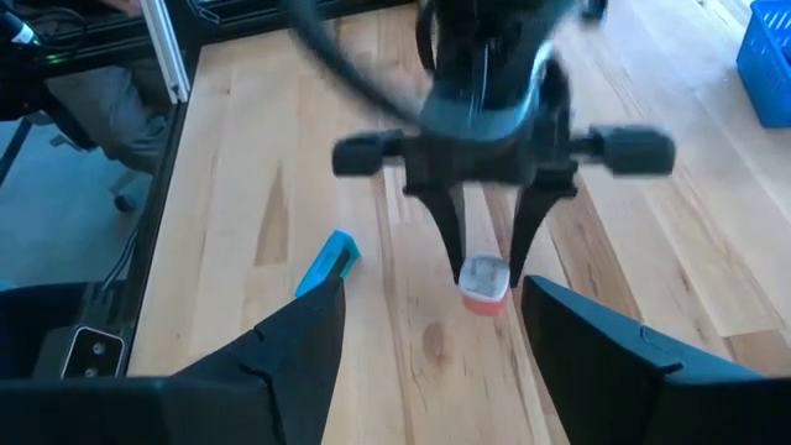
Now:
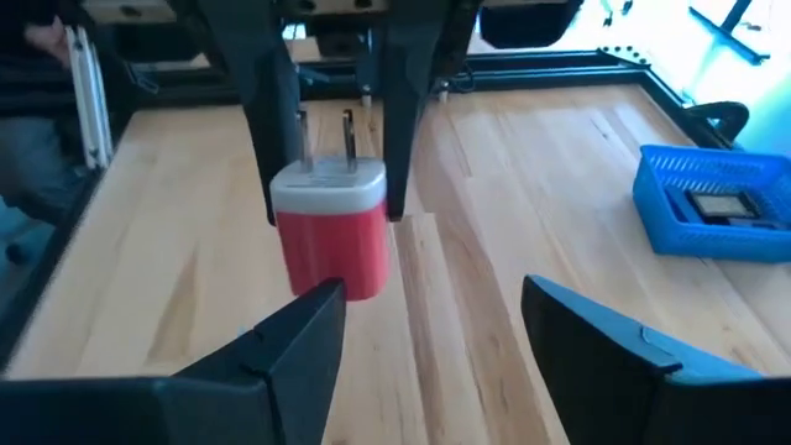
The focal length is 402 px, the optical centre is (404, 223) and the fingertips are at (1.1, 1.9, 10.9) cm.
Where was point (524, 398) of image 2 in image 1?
[614, 279]
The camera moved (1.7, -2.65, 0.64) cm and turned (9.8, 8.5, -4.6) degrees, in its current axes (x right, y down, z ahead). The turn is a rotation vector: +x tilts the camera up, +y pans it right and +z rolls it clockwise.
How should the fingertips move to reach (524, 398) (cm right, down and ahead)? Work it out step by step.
Match in image 1: (614, 279)
Lens distortion: small
Without the rotation = (614, 279) rotated by (-9.8, -8.5, 4.6) degrees = (542, 360)
Parallax in y = 360 - 398 = -38 px
Pixels from centre = 360 - 223 = 137 px
Depth = (focal length × move down - pixels from centre × move ahead) / parallax = (402 × (-2.65) - 137 × 0.64) / (-38) = (-1065.3 - 87.68) / (-38) = -1152.98 / (-38) = 30.3 cm
Right of the camera ≈ 9.1 cm
Down from the camera ≈ 13.3 cm
Offset = (right, down, depth) - fingertips = (9.1, 13.3, 30.3) - (1.1, 1.9, 10.9) = (8.0, 11.4, 19.4) cm
If I closed now, would that point be between the fingertips? no
